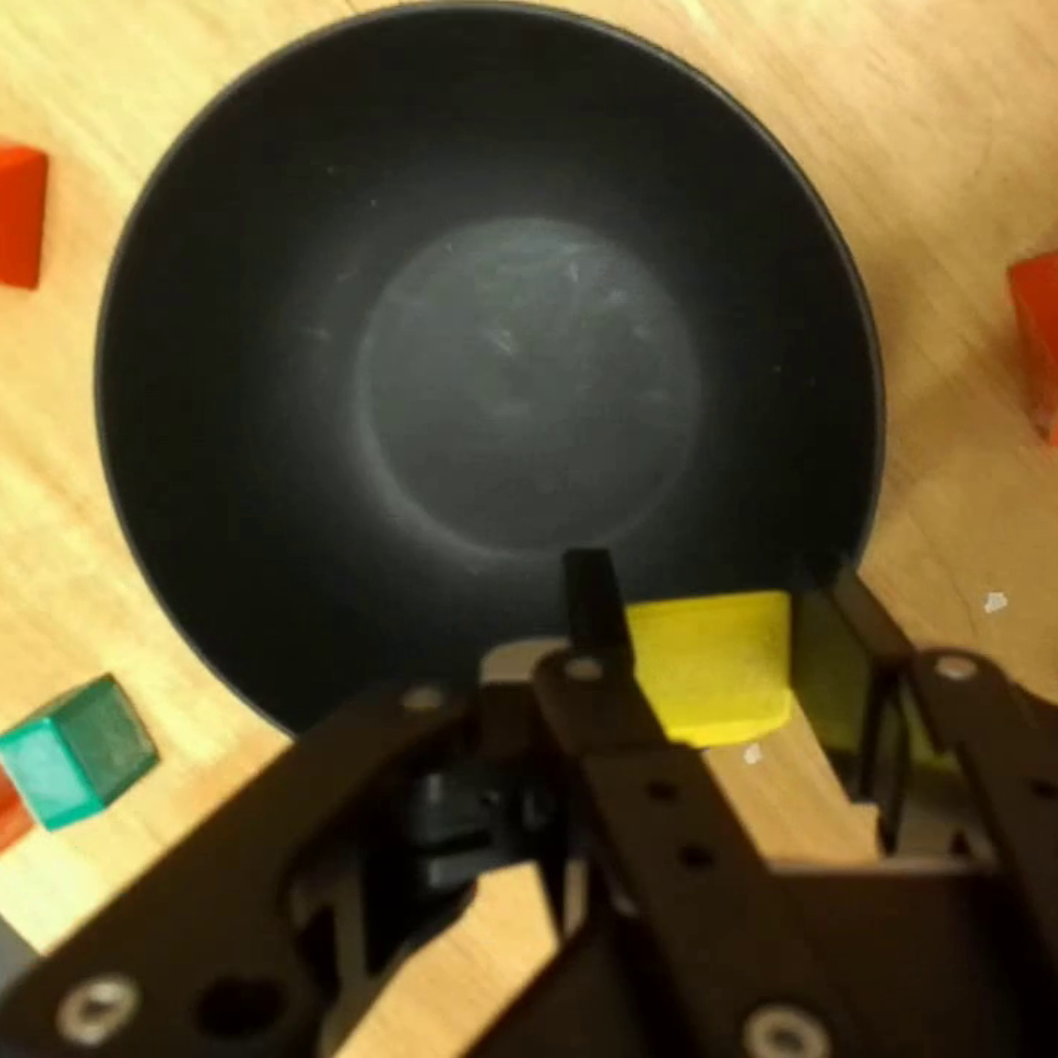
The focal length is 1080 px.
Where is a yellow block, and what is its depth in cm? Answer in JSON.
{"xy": [710, 669], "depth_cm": 16.3}
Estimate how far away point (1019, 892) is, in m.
0.084
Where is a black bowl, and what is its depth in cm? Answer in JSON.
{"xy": [522, 384], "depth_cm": 27.9}
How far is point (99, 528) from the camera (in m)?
0.330
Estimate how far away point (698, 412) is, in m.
0.269
